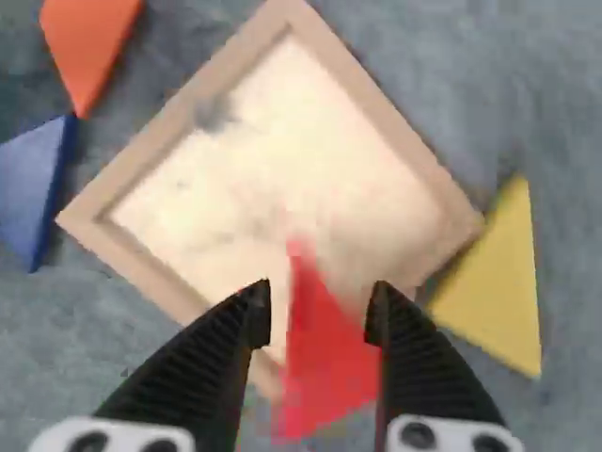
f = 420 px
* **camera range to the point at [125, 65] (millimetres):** 157
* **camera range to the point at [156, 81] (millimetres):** 160
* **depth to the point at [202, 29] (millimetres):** 157
